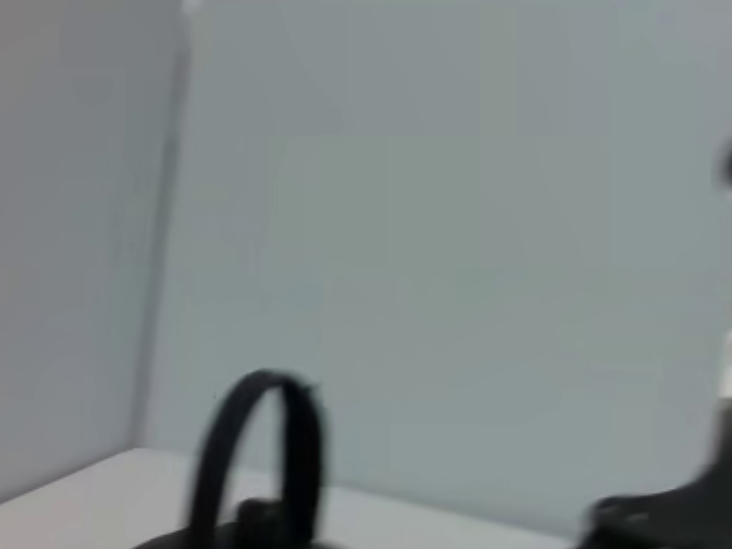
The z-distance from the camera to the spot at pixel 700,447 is 808mm.
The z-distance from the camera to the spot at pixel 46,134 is 705mm.
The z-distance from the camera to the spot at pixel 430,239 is 840mm.
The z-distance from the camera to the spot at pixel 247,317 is 884mm.
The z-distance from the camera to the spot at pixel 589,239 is 811mm.
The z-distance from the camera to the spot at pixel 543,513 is 839mm.
